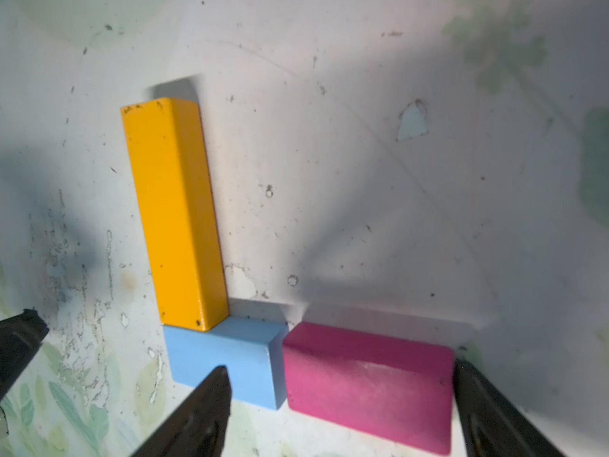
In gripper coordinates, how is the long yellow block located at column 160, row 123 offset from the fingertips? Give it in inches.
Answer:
left 2.6 inches, up 2.6 inches and forward 1.9 inches
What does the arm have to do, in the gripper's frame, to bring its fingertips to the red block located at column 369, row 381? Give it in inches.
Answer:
right 0.5 inches, down 0.2 inches and back 0.0 inches
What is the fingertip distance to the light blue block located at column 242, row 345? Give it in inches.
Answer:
1.7 inches
